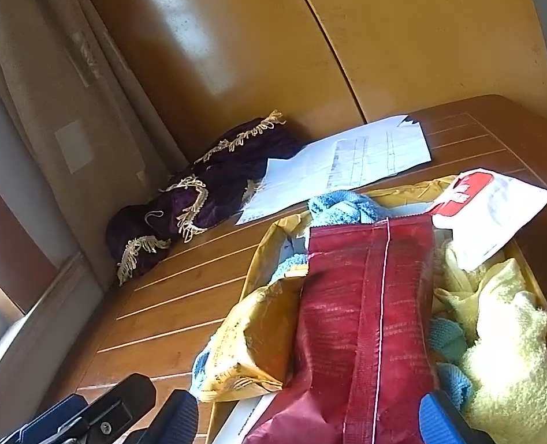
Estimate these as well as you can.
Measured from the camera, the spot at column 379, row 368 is 5.0 inches away.
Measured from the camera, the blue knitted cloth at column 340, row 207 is 10.2 inches away.
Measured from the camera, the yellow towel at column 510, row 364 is 4.2 inches away.
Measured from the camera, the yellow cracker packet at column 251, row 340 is 6.3 inches away.
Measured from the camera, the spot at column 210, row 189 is 23.1 inches away.
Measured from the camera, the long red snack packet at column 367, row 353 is 5.4 inches away.
